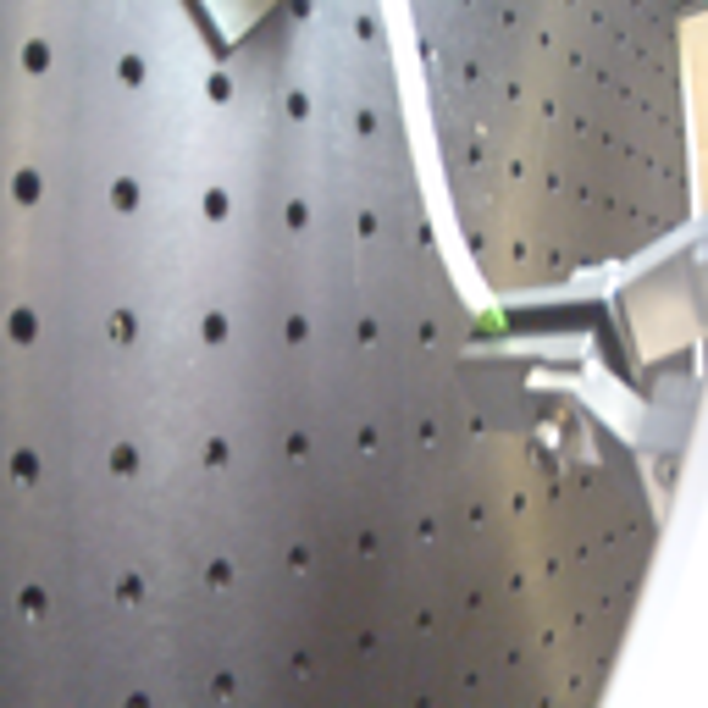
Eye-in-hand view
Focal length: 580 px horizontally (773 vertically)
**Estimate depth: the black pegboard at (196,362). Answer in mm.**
147

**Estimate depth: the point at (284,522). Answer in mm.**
162

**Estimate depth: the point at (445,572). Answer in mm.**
200

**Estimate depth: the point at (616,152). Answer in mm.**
274

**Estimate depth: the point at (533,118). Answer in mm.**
230

